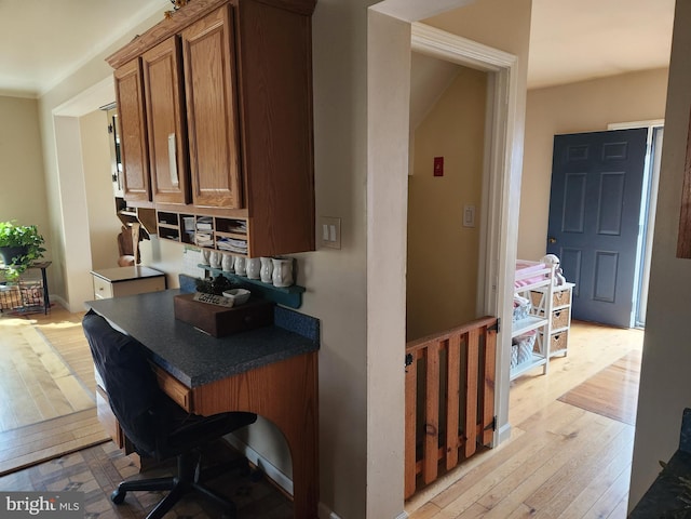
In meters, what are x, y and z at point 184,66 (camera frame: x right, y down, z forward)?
(-0.65, -0.78, 1.86)

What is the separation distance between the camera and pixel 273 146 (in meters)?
1.67

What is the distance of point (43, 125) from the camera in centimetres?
528

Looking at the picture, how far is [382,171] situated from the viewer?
5.31 ft

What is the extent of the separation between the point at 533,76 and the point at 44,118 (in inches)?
209

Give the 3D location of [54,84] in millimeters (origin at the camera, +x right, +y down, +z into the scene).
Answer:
(-2947, -1766, 4688)

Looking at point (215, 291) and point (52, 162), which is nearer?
point (215, 291)

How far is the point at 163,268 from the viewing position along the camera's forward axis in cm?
332

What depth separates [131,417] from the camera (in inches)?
68.6

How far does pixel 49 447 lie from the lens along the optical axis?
2.57 m

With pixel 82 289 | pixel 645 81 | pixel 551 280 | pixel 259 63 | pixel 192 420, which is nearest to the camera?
pixel 259 63

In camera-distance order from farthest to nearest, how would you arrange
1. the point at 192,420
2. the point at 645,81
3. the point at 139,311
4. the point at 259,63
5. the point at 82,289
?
the point at 82,289 > the point at 645,81 > the point at 139,311 > the point at 192,420 > the point at 259,63

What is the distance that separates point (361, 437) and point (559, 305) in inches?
103

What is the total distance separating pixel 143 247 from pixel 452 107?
255 cm

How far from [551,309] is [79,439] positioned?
10.7ft

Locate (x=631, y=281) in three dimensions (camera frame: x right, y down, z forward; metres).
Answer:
(2.86, 0.22, 4.63)

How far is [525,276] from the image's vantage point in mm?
3332

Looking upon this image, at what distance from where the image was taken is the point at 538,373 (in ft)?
11.9

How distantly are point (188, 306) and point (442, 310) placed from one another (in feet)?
4.82

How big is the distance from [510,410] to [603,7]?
259 cm

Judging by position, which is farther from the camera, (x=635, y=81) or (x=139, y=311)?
(x=635, y=81)

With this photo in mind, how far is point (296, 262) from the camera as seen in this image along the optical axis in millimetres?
1938

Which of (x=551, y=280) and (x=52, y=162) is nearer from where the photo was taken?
(x=551, y=280)
